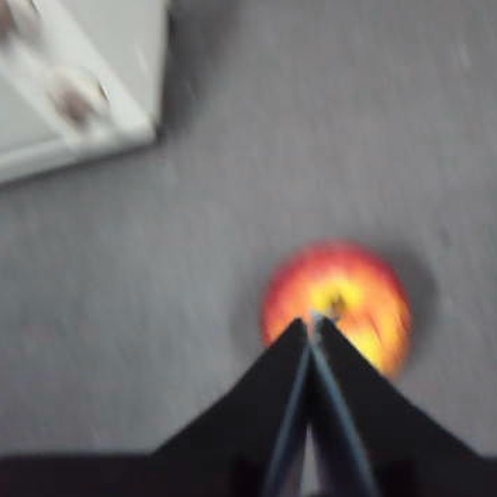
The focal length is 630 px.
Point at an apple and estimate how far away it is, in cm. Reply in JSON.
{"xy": [335, 279], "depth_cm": 29.5}
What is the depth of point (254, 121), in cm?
46.8
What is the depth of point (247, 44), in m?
0.521
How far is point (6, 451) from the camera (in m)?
0.371
